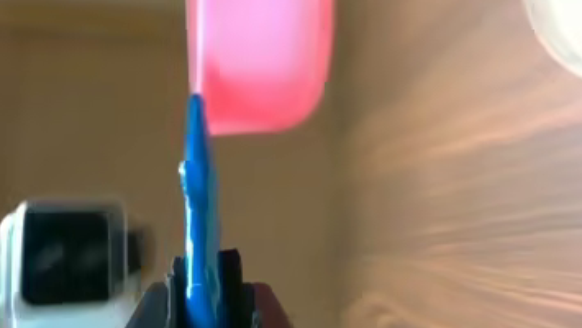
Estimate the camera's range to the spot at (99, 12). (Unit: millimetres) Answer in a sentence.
Its depth is about 955 mm.
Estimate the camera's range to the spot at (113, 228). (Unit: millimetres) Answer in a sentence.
Its depth is about 219 mm.
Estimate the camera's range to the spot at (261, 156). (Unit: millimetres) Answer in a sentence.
Its depth is about 994 mm.
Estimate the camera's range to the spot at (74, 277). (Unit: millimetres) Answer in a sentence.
Its depth is about 206 mm.
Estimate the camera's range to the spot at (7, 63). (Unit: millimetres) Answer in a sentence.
Its depth is about 906 mm.
